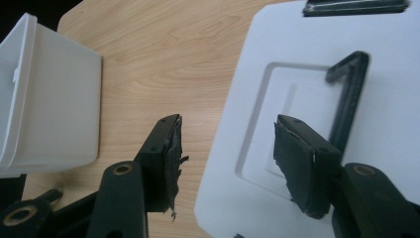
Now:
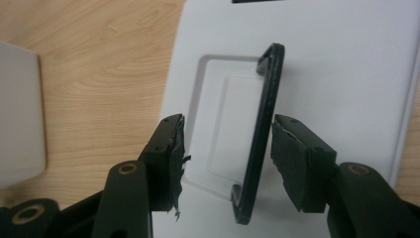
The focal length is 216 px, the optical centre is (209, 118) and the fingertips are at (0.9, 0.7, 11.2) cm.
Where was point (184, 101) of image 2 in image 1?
[248, 104]
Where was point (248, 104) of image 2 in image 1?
[315, 110]
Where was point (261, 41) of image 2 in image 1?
[333, 52]
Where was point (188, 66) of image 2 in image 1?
[254, 72]
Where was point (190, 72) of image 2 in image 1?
[256, 78]
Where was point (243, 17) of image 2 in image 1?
[315, 29]
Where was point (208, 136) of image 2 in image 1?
[269, 138]
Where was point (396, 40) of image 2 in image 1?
out of view
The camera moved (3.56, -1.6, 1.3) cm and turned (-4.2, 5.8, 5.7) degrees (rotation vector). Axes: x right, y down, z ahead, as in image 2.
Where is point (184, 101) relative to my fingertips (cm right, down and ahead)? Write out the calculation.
Match in image 1: (248, 104)
Lens distortion: small
Corrected for the turn = (248, 104) rotated by (4.2, -5.8, -5.7) degrees = (224, 86)
Parallax in x = 224 - 184 = 40 px
Pixels from centre = 224 - 209 = 15 px
Depth = (focal length * move right - pixels from centre * move ahead) / parallax = (216 * 3.56 - 15 * 1.3) / 40 = (768.96 - 19.5) / 40 = 749.46 / 40 = 18.7 cm
Right of the camera = (x - centre x) * depth / focal length = (184 - 209) * 18.7 / 216 = -2.2 cm
Down from the camera = (y - centre y) * depth / focal length = (101 - 118) * 18.7 / 216 = -1.5 cm
From the fingertips = (right, down, depth) - fingertips = (-2.2, -1.5, 18.7) - (0.9, 0.7, 11.2) = (-3.1, -2.2, 7.5) cm
Between the fingers? no
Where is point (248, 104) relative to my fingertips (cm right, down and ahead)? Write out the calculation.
Match in image 1: (315, 110)
Lens distortion: small
Corrected for the turn = (315, 110) rotated by (4.2, -5.8, -5.7) degrees = (288, 86)
Parallax in x = 288 - 248 = 40 px
Pixels from centre = 288 - 209 = 79 px
Depth = (focal length * move right - pixels from centre * move ahead) / parallax = (216 * 3.56 - 79 * 1.3) / 40 = (768.96 - 102.7) / 40 = 666.26 / 40 = 16.7 cm
Right of the camera = (x - centre x) * depth / focal length = (248 - 209) * 16.7 / 216 = 3.0 cm
Down from the camera = (y - centre y) * depth / focal length = (104 - 118) * 16.7 / 216 = -1.1 cm
From the fingertips = (right, down, depth) - fingertips = (3.0, -1.1, 16.7) - (0.9, 0.7, 11.2) = (2.1, -1.8, 5.5) cm
Between the fingers? no
